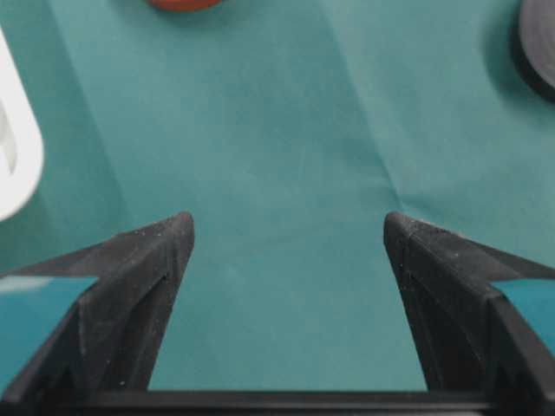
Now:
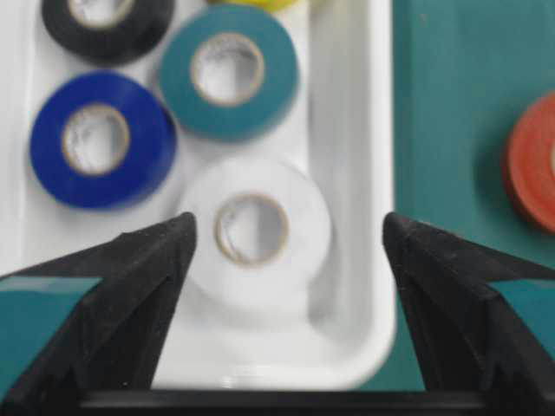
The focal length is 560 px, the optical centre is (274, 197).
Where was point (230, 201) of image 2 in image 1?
out of view
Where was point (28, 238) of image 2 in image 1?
out of view
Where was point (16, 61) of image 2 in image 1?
out of view
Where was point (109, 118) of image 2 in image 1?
out of view
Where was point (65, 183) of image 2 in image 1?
out of view
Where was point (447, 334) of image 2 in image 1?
on the gripper
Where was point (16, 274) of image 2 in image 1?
on the gripper
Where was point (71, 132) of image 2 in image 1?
out of view
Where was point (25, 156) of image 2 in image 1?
out of view
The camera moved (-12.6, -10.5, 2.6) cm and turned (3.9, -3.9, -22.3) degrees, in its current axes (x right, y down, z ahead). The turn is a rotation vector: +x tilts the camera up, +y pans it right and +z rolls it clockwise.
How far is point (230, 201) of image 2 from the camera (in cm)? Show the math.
Same point in image 1: out of view, so can't triangulate
Depth ≈ 27.8 cm
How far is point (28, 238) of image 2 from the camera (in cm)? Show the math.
Same point in image 1: out of view, so can't triangulate
Depth ≈ 31.0 cm
